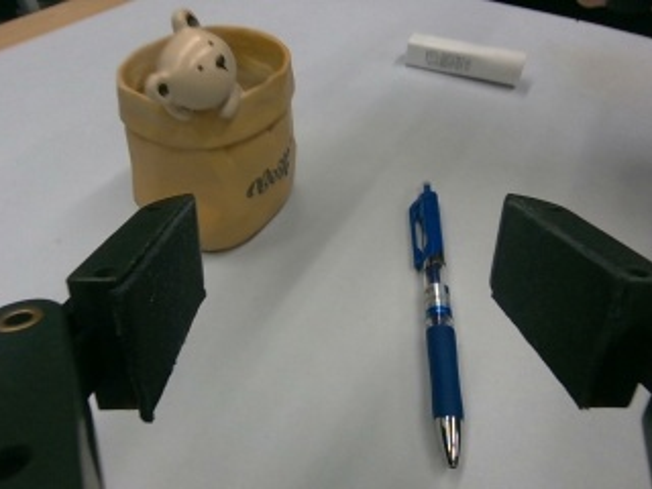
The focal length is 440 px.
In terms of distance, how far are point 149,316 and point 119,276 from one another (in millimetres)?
11

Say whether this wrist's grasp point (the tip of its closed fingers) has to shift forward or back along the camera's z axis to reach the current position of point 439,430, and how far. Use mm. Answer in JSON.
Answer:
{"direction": "forward", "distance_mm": 50}

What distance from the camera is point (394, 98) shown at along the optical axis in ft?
1.061

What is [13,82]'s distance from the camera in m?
0.318

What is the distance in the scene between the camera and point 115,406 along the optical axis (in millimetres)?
78

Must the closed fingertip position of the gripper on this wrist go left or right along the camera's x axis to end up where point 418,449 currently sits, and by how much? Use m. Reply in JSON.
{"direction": "right", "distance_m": 0.026}

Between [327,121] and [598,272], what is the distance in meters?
0.244

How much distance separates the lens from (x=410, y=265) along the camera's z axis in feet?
0.718

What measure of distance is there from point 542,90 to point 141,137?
0.976ft

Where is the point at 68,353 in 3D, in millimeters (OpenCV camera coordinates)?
(-37, 16, 63)

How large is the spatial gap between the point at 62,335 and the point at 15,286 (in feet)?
0.561

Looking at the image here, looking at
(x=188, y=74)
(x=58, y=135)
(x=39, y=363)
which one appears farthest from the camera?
(x=58, y=135)

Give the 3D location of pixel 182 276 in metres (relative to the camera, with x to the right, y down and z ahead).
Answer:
(-0.031, 0.007, 0.096)

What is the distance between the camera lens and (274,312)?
0.198 metres

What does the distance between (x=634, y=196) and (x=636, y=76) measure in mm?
162

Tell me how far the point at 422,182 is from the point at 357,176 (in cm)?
3.8

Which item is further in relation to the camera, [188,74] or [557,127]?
[557,127]

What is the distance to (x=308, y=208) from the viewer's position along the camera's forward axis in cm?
24.3

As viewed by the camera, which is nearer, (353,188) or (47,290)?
(47,290)

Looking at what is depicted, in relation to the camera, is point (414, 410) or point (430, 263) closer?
point (414, 410)

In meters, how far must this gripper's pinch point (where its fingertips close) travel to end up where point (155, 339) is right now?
0.052

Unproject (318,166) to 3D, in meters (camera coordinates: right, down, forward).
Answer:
(-0.004, -0.047, 0.268)

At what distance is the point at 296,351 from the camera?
0.186 m

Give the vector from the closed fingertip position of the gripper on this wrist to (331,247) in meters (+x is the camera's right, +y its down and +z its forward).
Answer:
(-0.005, -0.001, 0.113)

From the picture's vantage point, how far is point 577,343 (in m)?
0.083

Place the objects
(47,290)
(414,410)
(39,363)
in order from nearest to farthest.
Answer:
(39,363) < (414,410) < (47,290)

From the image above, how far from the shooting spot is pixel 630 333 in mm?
76
